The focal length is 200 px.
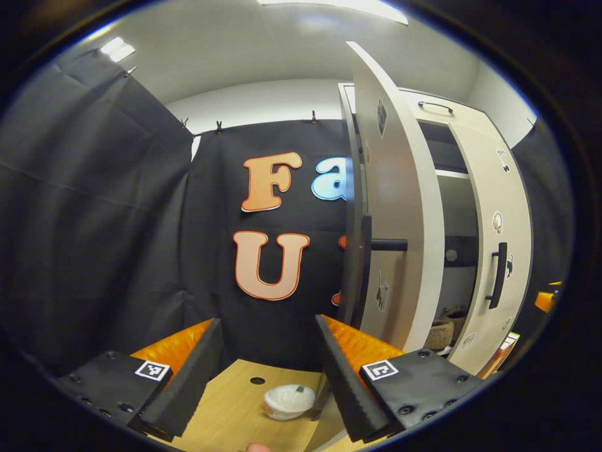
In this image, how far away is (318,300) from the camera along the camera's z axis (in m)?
0.82

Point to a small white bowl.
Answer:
(288, 401)

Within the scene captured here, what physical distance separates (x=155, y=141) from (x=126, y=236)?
0.49 meters

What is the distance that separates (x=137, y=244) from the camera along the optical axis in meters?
0.58

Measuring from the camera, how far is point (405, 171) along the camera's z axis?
0.14m

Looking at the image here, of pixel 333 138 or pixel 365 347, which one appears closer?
pixel 365 347

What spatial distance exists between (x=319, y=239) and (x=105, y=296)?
88.5 centimetres

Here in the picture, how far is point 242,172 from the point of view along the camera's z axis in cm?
93.7

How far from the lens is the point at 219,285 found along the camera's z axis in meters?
0.85

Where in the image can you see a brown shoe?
(440,334)

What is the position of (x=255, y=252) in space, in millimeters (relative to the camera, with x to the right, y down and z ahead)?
(-198, 134, 859)

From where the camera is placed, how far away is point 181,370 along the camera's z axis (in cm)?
6.0

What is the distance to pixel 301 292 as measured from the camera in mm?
831

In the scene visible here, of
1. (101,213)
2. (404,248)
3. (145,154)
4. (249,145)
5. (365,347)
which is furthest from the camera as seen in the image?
(249,145)

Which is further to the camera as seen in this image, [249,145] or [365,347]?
[249,145]

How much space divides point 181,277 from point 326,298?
2.173 ft

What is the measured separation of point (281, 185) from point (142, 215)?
2.073 ft

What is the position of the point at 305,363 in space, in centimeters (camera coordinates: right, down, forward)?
(5.6, 76.0, 77.8)

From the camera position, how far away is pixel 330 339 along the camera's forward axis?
4.30 inches
